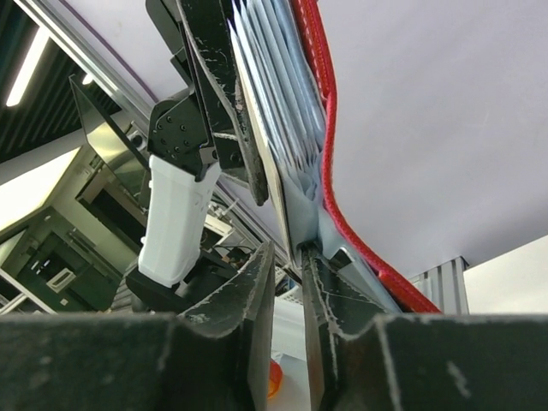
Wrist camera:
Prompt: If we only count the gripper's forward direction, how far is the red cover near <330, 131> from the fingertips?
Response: roughly 1.6 centimetres

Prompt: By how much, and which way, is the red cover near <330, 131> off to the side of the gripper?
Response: right: 1.4 centimetres

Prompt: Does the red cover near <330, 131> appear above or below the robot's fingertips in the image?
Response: above

